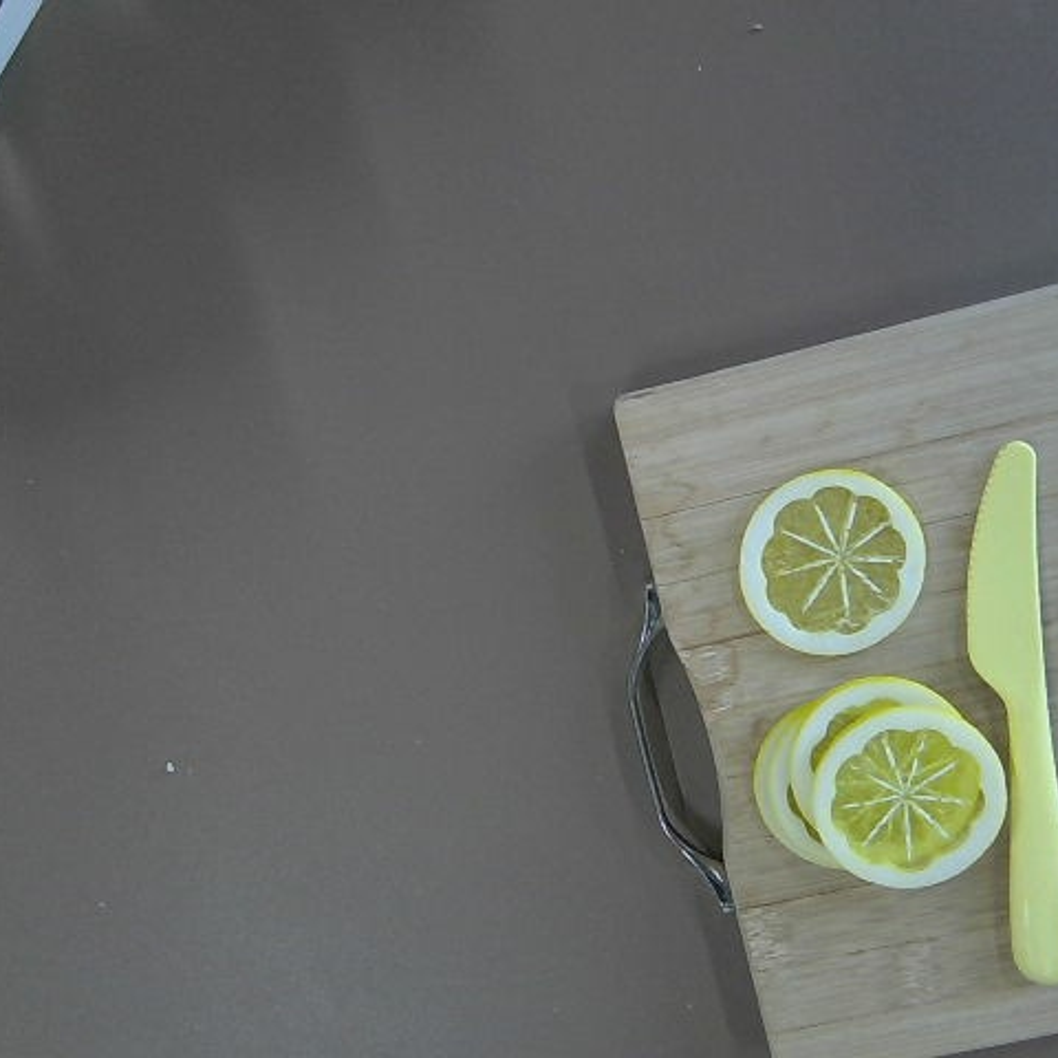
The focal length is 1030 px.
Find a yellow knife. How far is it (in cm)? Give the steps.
Pixel: (1001, 589)
Endpoints: (992, 466), (1046, 984)
Span in the image = √((1046 − 992)² + (984 − 466)²) = 521 px
Actual span ≈ 16.6 cm
Depth = focal length × actual span ÷ span in the image = 1030 × 16.6 ÷ 521 = 32.8 cm
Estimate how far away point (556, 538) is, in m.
0.347
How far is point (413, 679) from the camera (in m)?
0.355
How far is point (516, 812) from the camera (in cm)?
35.6
